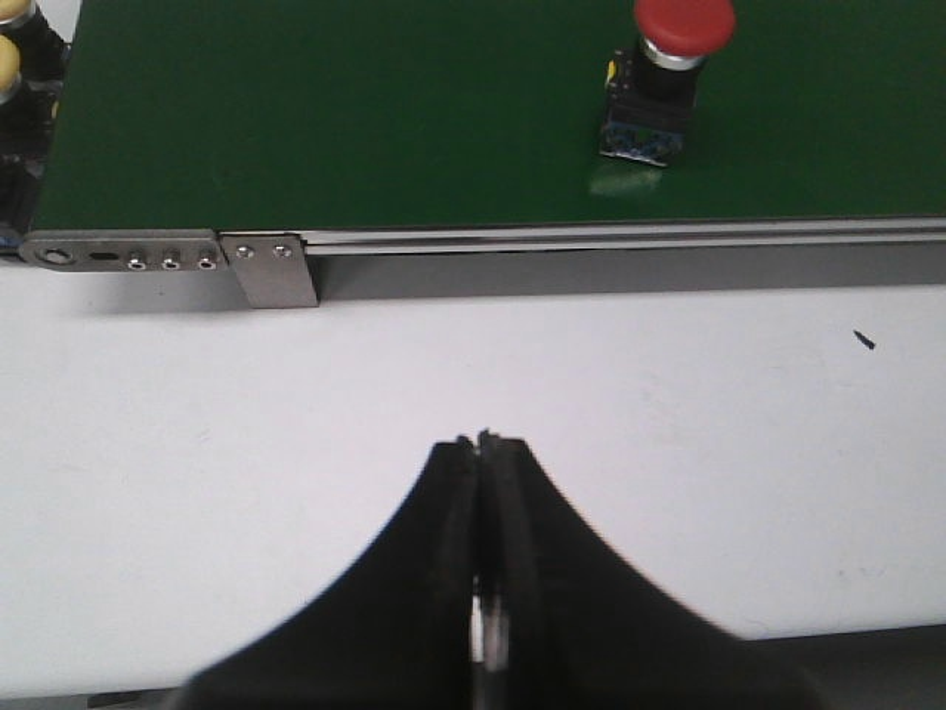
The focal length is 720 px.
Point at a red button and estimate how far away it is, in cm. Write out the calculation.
Position in the image: (685, 28)
Opposite edges: (639, 28), (733, 28)
Apparent size = 733 - 639 = 94 px
Actual size ≈ 3.6 cm
Depth = focal length * actual size / apparent size = 720 * 3.6 / 94 = 27.6 cm
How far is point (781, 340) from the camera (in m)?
0.38
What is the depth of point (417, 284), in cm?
37.8
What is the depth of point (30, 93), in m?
0.35
